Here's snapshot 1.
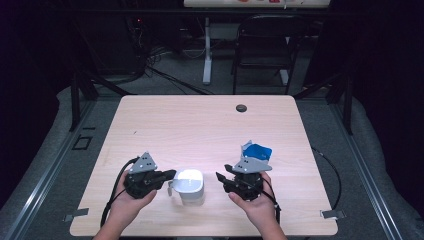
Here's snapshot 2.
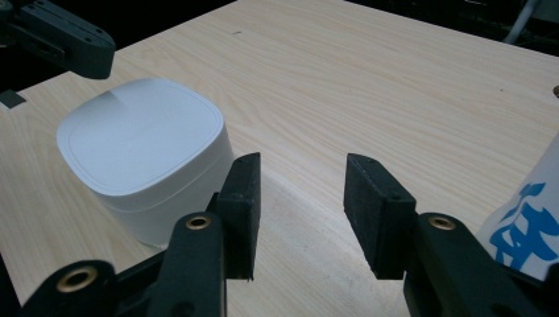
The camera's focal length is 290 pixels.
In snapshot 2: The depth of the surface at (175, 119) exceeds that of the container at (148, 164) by 0.021 meters.
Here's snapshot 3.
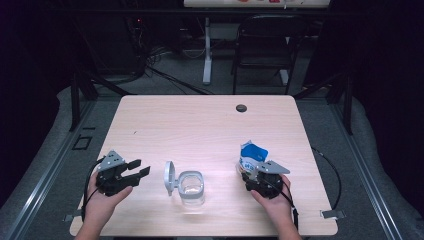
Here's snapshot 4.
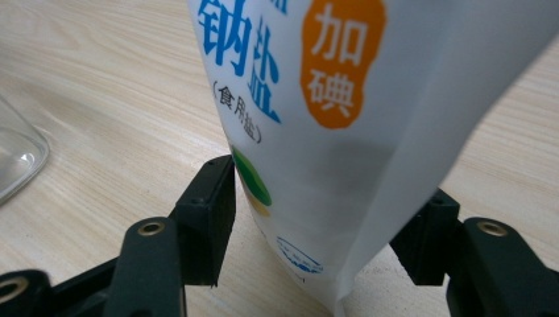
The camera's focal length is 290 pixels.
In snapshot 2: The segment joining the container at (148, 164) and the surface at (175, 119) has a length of 0.031 meters.
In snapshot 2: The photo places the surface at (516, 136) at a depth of 0.288 meters.
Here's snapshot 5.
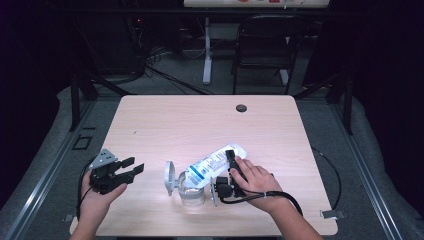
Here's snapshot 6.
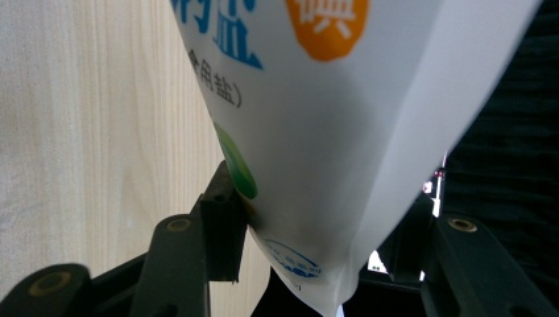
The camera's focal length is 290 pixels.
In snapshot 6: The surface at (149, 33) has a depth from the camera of 0.204 meters.
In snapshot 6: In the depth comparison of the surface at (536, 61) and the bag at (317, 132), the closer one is the bag at (317, 132).
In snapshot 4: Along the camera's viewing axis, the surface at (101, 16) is 0.283 meters out.
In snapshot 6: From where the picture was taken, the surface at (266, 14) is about 0.045 meters away.
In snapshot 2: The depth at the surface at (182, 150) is 0.136 meters.
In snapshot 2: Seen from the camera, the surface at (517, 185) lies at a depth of 0.249 meters.
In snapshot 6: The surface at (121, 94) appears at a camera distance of 0.185 meters.
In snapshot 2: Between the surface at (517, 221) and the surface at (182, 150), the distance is 0.138 meters.
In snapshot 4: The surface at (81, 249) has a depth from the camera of 0.139 meters.
